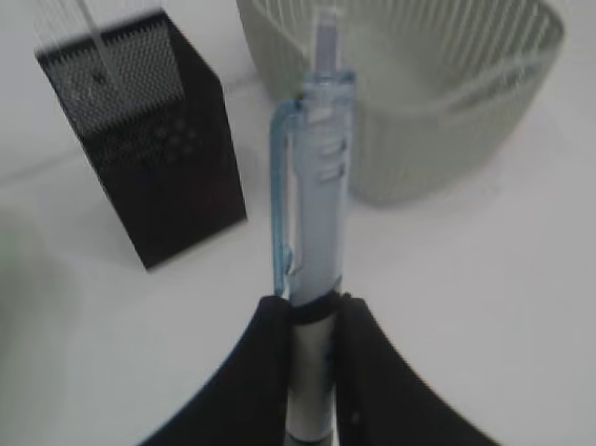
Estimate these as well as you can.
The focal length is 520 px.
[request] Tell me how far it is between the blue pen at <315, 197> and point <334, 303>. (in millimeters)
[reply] ~25 millimeters
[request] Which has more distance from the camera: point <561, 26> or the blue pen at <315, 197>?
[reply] That's point <561, 26>.
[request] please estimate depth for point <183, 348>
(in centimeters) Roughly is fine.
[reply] Depth: 29 centimeters.
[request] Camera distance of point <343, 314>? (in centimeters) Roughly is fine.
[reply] Its depth is about 11 centimeters.
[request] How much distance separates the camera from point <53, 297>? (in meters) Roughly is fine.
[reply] Roughly 0.31 meters from the viewpoint.
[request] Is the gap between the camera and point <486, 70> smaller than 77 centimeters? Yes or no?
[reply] yes
